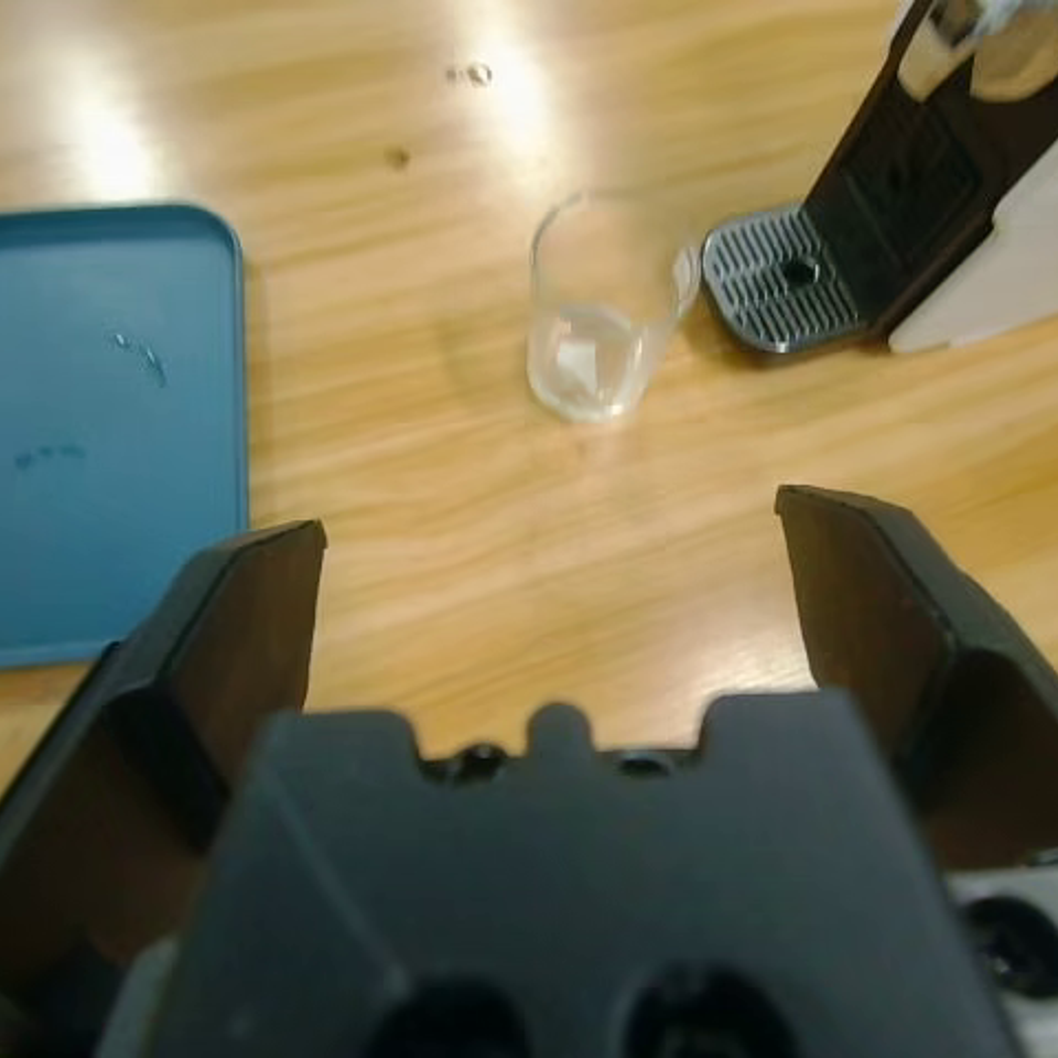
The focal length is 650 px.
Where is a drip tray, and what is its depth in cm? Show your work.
Pixel: (776, 287)
Opposite edges: (740, 219), (809, 347)
Size in the image = sqrt((809 - 740)**2 + (347 - 219)**2) = 145 px
Real size ~ 8.2 cm
Depth = focal length * real size / size in the image = 650 * 8.2 / 145 = 36.8 cm
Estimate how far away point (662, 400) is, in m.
0.354
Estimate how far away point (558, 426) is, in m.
0.344
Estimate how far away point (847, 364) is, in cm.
37.0
